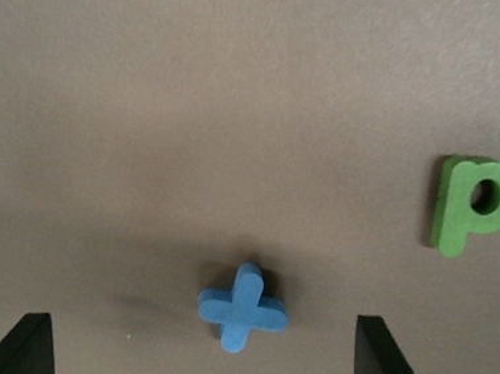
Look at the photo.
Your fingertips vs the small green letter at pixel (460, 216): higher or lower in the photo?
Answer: Lower.
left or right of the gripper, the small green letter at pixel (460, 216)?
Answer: Right.
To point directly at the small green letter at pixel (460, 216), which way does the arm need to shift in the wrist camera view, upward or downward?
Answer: Up.
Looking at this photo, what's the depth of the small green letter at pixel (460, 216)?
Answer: 0.162 m.
